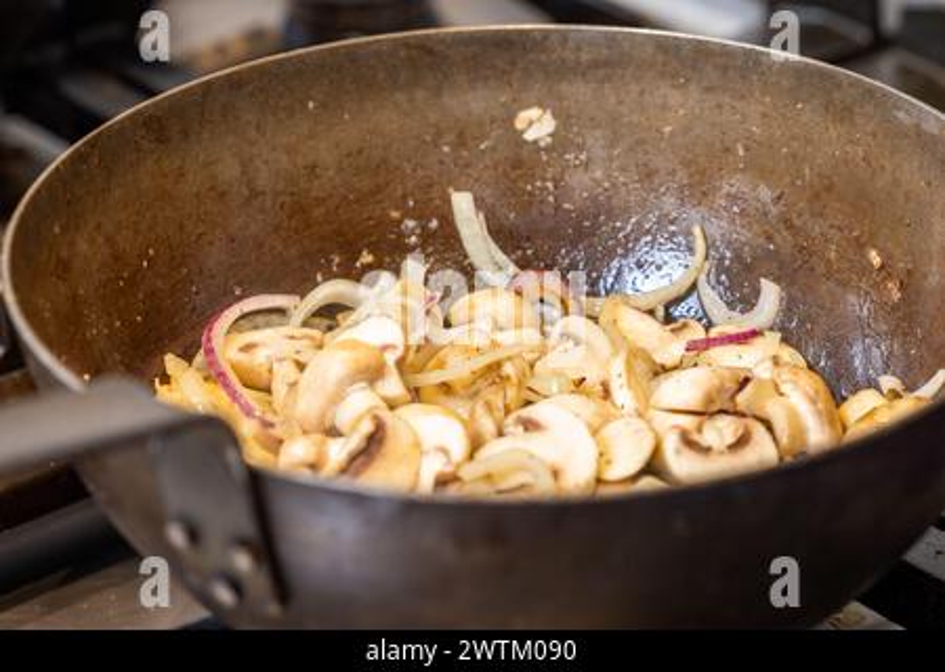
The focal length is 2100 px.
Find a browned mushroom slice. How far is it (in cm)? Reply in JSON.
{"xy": [551, 444], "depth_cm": 68.2}
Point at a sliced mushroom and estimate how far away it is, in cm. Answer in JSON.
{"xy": [715, 450], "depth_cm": 67.6}
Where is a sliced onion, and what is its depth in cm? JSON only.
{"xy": [217, 349], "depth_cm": 75.2}
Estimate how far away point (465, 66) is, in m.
0.81
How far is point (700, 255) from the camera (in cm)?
81.0
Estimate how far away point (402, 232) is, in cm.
82.2
